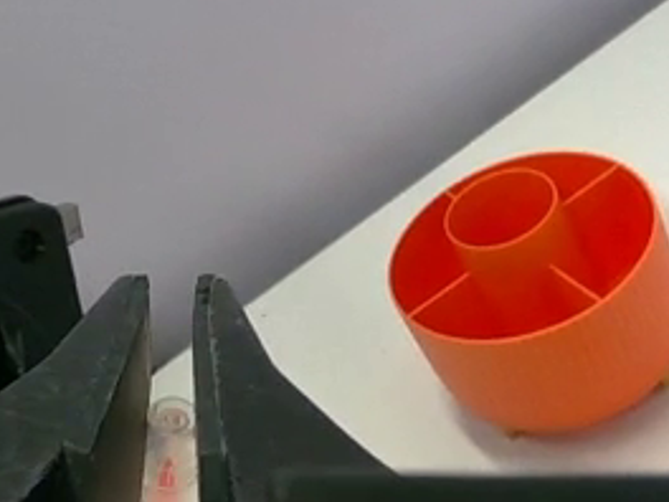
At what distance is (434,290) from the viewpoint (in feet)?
1.956

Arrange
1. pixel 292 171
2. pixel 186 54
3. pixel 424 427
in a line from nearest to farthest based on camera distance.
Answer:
pixel 424 427, pixel 186 54, pixel 292 171

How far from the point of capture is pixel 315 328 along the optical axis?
73.3 centimetres

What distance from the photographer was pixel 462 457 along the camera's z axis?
59.2cm

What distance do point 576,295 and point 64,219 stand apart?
0.351 meters

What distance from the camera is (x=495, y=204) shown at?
58.2 cm

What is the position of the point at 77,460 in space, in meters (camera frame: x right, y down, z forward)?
(-0.023, 0.019, 0.090)

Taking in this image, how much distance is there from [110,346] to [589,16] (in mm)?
842

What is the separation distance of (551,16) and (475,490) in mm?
879

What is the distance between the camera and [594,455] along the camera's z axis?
559mm

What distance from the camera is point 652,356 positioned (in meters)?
0.540

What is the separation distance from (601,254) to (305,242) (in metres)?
0.325

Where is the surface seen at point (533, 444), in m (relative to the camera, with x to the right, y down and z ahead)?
(0.108, 0.107, 0.579)

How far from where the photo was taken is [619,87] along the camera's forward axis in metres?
0.789

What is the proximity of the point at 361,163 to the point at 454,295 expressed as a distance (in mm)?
302

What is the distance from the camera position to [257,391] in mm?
100

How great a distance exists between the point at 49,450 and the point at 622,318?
0.458m

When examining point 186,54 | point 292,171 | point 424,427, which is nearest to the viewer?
point 424,427

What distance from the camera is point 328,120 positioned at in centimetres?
81.1

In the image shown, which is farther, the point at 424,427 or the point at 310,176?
the point at 310,176

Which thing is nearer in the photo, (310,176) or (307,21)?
(307,21)

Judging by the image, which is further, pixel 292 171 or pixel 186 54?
pixel 292 171

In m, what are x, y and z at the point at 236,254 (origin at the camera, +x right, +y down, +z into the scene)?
(-0.082, 0.003, 0.821)
